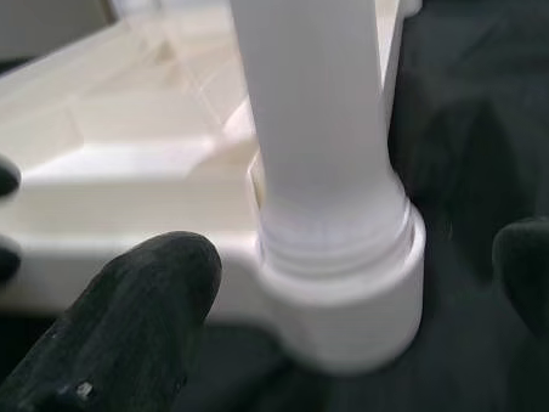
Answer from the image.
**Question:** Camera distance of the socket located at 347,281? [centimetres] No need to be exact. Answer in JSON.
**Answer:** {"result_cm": 15}

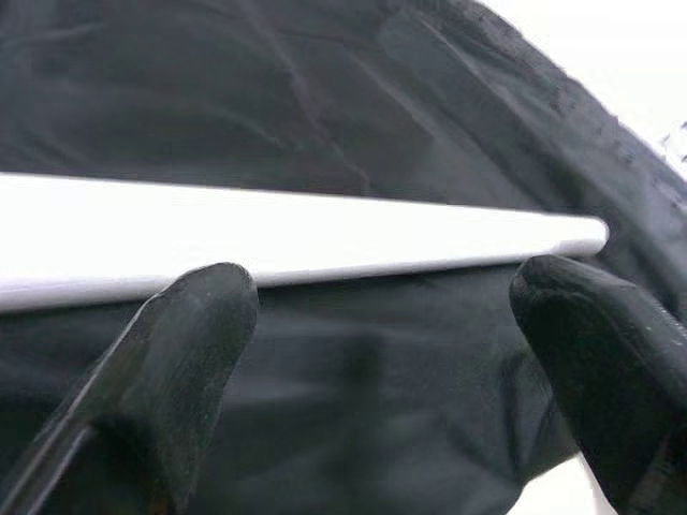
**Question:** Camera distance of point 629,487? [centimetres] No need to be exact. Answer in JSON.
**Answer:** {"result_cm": 6}

